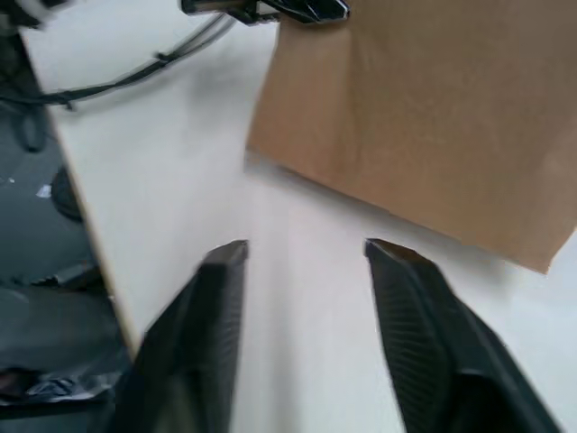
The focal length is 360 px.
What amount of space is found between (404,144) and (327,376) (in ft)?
0.426

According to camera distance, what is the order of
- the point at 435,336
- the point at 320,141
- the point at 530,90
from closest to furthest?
the point at 435,336
the point at 530,90
the point at 320,141

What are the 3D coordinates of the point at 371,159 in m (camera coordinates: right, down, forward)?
(0.052, -0.033, 0.209)

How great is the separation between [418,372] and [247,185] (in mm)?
213

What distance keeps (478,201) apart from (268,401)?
14.8 cm

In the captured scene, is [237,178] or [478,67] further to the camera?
[237,178]

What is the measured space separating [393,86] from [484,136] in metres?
0.053

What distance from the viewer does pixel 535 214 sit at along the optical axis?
0.552 feet

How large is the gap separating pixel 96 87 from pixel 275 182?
18.6cm

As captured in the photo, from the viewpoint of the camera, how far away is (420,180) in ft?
0.639

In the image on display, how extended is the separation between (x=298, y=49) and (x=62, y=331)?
1.274 ft

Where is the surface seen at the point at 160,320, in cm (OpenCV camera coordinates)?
(-2.3, 2.0, 6.7)

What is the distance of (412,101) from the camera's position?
0.188 meters

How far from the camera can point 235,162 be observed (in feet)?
0.908

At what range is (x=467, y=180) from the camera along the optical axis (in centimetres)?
18.2

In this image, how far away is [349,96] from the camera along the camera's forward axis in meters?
0.210

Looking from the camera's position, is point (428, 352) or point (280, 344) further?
point (280, 344)

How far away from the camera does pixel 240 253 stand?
91mm

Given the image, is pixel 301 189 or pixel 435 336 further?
pixel 301 189

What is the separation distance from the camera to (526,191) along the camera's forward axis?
168 millimetres

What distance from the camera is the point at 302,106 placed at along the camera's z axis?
0.225m

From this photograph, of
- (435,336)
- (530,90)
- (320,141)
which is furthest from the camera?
(320,141)

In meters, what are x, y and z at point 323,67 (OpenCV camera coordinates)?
(0.024, -0.090, 0.213)
